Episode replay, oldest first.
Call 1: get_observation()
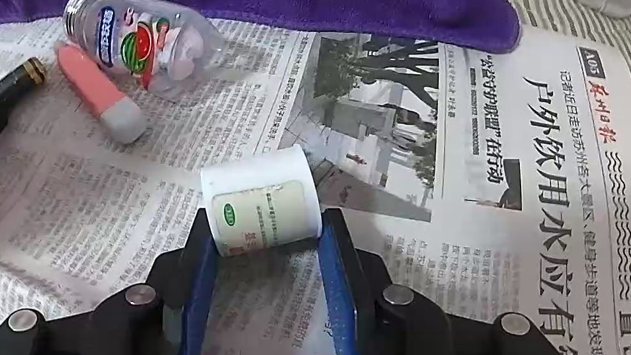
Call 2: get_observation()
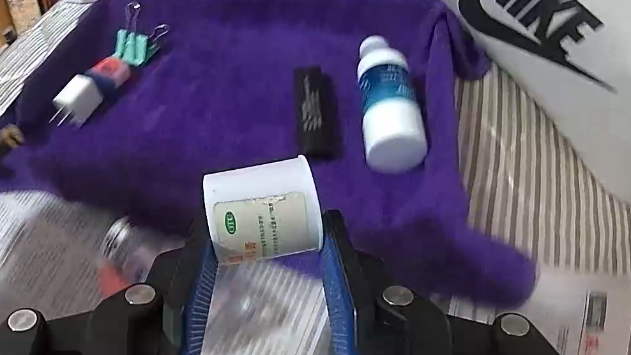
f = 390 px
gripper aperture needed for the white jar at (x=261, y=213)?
The white jar at (x=261, y=213) is roughly 31 mm across.
